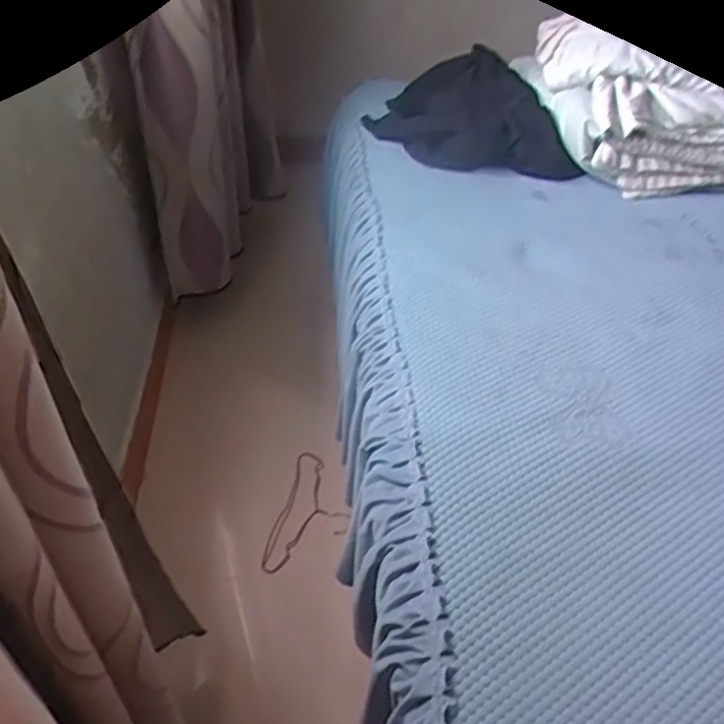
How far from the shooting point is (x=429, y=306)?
96.3 cm

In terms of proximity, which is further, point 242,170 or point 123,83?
point 242,170

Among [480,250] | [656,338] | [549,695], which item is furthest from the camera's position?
[480,250]

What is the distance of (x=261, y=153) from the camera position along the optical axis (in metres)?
1.79

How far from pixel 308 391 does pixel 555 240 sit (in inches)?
27.47

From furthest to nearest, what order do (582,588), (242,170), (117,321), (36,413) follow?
(242,170) → (117,321) → (582,588) → (36,413)

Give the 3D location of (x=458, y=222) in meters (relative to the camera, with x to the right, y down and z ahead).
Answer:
(0.157, -0.226, 1.126)

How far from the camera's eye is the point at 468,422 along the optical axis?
0.82 m

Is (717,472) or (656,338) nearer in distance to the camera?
(717,472)

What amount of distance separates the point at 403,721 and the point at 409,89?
1.15 metres

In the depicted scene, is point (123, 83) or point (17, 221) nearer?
point (17, 221)

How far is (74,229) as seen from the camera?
3.599 ft

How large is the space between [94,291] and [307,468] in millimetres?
508

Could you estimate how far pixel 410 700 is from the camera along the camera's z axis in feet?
2.14

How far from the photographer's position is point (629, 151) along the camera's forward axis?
1.13m

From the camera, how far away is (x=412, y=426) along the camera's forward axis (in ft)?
2.75

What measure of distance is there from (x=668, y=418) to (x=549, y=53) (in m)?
0.85

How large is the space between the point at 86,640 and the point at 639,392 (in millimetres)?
662

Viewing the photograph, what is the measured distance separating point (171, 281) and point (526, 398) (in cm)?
94.2

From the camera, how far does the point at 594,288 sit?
1012mm

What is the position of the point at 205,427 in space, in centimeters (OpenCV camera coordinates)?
(-35.9, 15.0, 158.8)

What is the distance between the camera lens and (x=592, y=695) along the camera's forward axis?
0.62m

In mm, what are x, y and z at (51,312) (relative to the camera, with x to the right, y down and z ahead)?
(-457, -73, 1023)
